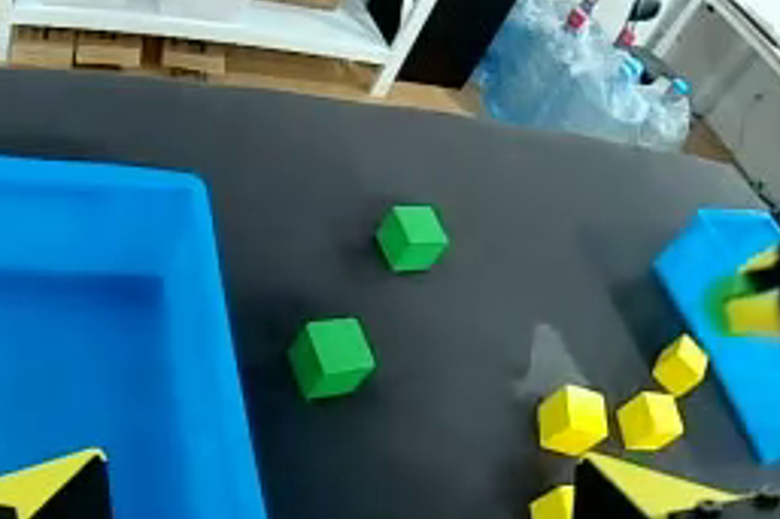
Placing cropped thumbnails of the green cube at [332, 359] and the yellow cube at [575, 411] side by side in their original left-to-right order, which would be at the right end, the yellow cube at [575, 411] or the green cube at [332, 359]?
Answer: The yellow cube
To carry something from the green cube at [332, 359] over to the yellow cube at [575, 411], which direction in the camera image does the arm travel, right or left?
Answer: Right
